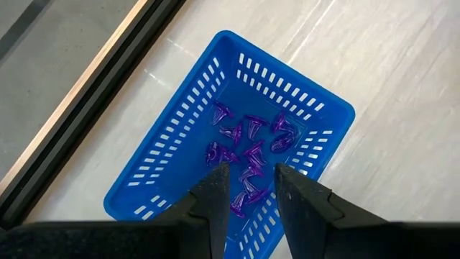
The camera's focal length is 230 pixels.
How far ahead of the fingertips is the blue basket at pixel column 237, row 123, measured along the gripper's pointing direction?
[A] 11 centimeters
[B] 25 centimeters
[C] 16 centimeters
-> A
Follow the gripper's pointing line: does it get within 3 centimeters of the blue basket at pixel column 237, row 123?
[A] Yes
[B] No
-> A
